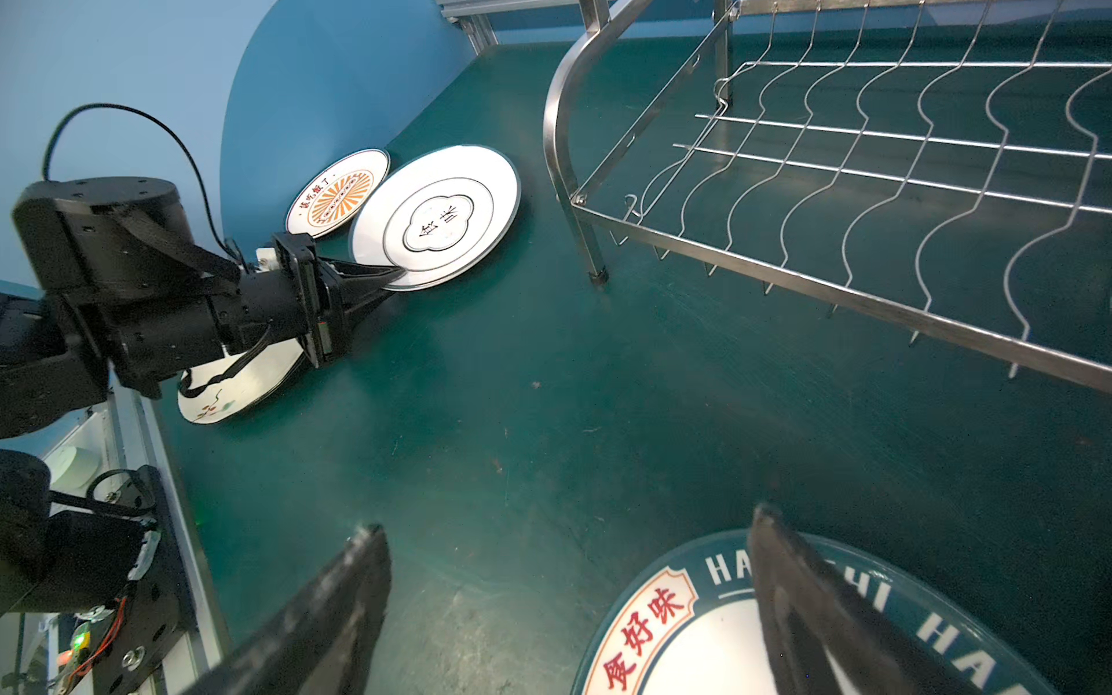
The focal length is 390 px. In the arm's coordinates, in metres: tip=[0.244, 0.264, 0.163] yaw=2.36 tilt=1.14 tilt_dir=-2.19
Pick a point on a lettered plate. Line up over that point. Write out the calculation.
Lettered plate: at (681, 662)
Going straight down, the gripper lands at: (644, 598)
Offset right in the image ≈ 0.013 m
Offset up in the image ≈ -0.024 m
Image right, in the arm's axes = (cos(yaw), sin(yaw)) = (cos(2.36), sin(2.36)) = (-0.710, 0.704)
Image up, in the arm's axes = (-sin(yaw), cos(yaw)) = (-0.704, -0.710)
Move = offset right × image right + offset up × image up = 0.013 × (-0.710, 0.704) + (-0.024) × (-0.704, -0.710) = (0.008, 0.026) m
Goal = tip + move = (0.244, 0.264) + (0.008, 0.026) = (0.252, 0.290) m
Distance to move = √(0.008² + 0.026²) = 0.027 m
Lined up already (within 0.02 m)? 0.027 ≥ 0.02, so no
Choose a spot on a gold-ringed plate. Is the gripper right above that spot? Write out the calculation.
Gold-ringed plate: at (435, 220)
Going straight down, the gripper lands at: (644, 598)
Offset right in the image ≈ -0.200 m
Offset up in the image ≈ 0.351 m
Image right, in the arm's axes = (cos(yaw), sin(yaw)) = (cos(2.36), sin(2.36)) = (-0.710, 0.704)
Image up, in the arm's axes = (-sin(yaw), cos(yaw)) = (-0.704, -0.710)
Move = offset right × image right + offset up × image up = -0.200 × (-0.710, 0.704) + 0.351 × (-0.704, -0.710) = (-0.105, -0.390) m
Goal = tip + move = (0.244, 0.264) + (-0.105, -0.390) = (0.139, -0.126) m
Distance to move = √((-0.105)² + (-0.390)²) = 0.404 m
Lined up (within 0.02 m)? 0.404 ≥ 0.02, so no
